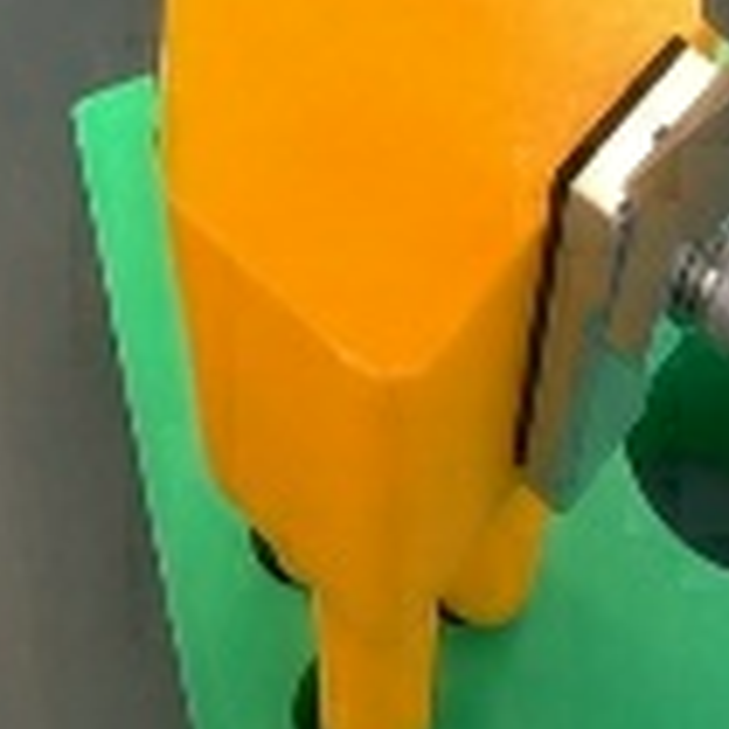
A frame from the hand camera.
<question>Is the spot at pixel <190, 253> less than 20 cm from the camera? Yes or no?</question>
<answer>Yes</answer>
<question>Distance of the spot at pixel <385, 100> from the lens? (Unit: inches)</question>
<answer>4.7 in</answer>
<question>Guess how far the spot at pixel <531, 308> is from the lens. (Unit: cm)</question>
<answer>11.8 cm</answer>
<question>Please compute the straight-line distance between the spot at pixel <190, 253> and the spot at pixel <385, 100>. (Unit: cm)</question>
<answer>2.4 cm</answer>
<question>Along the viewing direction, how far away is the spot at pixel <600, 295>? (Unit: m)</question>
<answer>0.112 m</answer>
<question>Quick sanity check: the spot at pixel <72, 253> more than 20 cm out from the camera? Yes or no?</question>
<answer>Yes</answer>
